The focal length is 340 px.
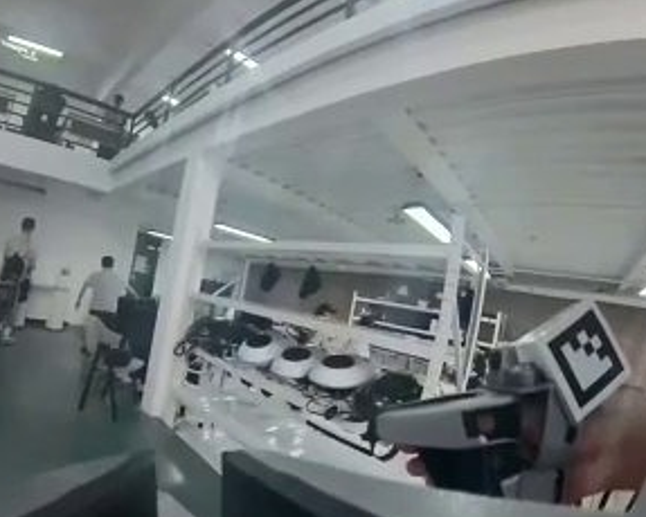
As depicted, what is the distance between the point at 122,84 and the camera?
18.006ft

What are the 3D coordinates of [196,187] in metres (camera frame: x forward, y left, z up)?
(2.703, 1.021, 0.619)

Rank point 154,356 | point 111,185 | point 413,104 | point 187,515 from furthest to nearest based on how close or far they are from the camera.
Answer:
point 111,185
point 154,356
point 413,104
point 187,515

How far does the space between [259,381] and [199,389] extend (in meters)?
1.007

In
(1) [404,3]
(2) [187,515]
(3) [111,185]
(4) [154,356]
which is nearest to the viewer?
(2) [187,515]

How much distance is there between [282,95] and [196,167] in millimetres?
1001

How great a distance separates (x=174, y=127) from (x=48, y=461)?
9.887 feet

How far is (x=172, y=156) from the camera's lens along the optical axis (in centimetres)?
303.6

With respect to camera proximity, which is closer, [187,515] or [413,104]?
[187,515]

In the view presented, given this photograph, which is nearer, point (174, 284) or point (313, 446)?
point (313, 446)

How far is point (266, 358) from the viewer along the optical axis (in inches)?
83.01

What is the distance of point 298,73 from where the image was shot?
2.109m

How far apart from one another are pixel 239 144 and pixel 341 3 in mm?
1478

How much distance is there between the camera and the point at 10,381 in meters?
2.035

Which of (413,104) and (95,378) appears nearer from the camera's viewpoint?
(413,104)

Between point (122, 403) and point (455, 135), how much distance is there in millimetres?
3559

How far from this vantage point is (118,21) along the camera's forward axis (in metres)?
4.852

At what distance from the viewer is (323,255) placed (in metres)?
2.131

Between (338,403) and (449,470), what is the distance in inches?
60.15

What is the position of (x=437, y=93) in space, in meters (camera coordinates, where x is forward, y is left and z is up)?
(1.818, -0.641, 0.858)

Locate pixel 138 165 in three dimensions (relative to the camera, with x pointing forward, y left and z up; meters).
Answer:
(3.555, 2.097, 1.175)

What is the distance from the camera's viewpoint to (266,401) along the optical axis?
267.3cm

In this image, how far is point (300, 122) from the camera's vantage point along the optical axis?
2219 millimetres
